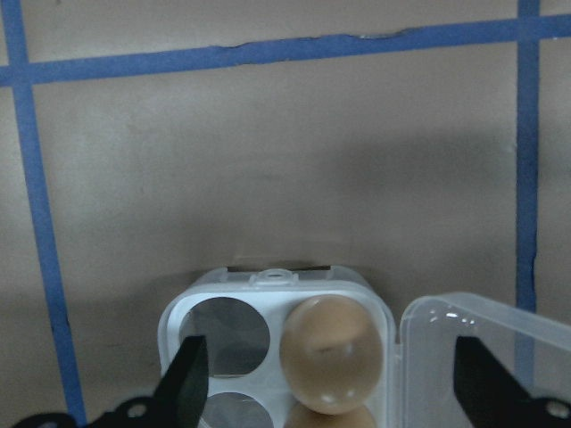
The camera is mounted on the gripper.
The estimated depth of the box at pixel (277,343) from the camera is 18cm.
The estimated depth of the surface at (447,285) from the camera is 21cm.
The estimated depth of the surface at (517,231) from the camera is 21cm.
The estimated depth of the surface at (384,266) from the camera is 21cm.
The estimated depth of the surface at (313,178) from the camera is 21cm.
The estimated depth of the surface at (110,30) from the camera is 20cm.
The segment joining the surface at (447,285) and the box at pixel (277,343) has a length of 9cm.
The surface at (5,141) has a depth from the camera of 21cm.
